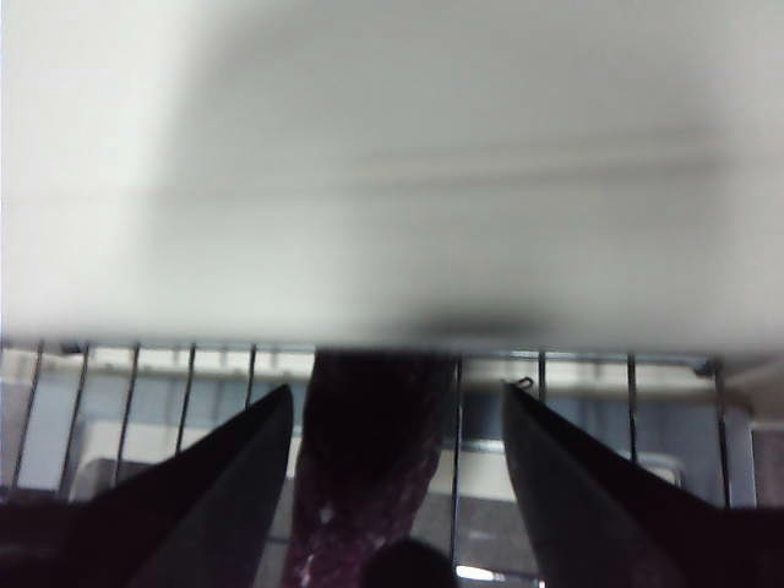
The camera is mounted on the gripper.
To line the gripper up with the eggplant, it needs to move 0.3 in to the left.
To bring the jaws onto the eggplant vertically in the wrist view, the gripper should travel 0.4 in down.
